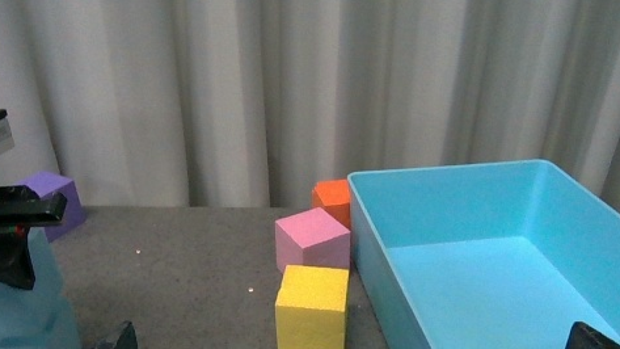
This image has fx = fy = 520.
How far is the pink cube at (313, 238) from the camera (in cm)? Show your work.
Physical size ~ 7.7 cm
Opposite edges: (275, 240), (348, 237)
Apparent size = sqrt((348 - 275)**2 + (240 - 237)**2) = 73 px
Depth = focal length * physical size / apparent size = 520 * 7.7 / 73 = 54.8 cm
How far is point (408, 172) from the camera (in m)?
0.574
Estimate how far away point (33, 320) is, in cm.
38.7
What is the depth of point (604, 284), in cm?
50.1
